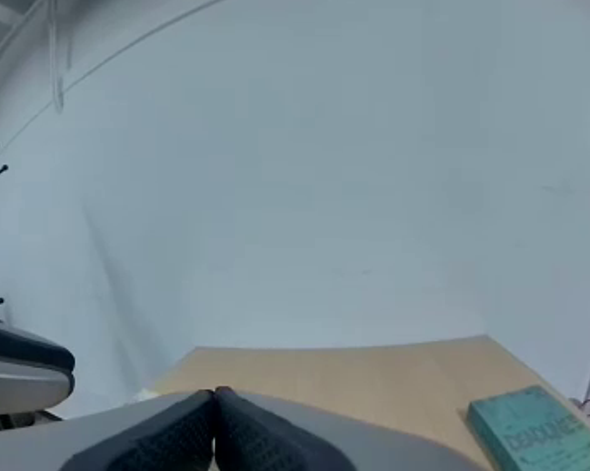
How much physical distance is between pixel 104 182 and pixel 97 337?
2.639ft

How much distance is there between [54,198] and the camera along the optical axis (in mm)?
1000

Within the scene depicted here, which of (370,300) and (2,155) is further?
(2,155)

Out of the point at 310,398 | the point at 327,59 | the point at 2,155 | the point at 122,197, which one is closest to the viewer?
the point at 310,398

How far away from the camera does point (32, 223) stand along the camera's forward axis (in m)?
1.03

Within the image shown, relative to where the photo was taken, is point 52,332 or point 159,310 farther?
point 52,332

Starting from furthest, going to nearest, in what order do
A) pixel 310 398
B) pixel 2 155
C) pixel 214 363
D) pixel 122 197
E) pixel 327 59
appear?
pixel 2 155 > pixel 122 197 > pixel 327 59 > pixel 214 363 > pixel 310 398

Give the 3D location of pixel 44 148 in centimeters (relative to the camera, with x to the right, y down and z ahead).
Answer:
(-142.4, -58.0, 101.3)

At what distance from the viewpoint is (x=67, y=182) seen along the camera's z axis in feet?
3.23

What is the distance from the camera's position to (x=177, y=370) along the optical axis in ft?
2.23

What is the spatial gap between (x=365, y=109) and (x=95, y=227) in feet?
4.00

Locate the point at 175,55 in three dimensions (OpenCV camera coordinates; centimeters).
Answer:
(-44.9, -78.7, 89.9)

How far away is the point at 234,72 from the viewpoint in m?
0.87

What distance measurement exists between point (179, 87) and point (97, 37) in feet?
2.64

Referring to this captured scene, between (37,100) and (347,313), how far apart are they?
6.981 feet

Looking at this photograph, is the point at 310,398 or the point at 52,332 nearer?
the point at 310,398

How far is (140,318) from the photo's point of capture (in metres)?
0.93

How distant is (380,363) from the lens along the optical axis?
2.254 ft

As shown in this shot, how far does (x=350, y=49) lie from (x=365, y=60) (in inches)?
2.67

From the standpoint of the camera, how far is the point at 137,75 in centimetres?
92.5

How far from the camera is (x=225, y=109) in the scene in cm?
87.6

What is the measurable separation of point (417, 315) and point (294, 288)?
0.41 m

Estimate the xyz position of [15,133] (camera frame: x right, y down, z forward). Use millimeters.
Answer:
(-1867, -816, 1056)
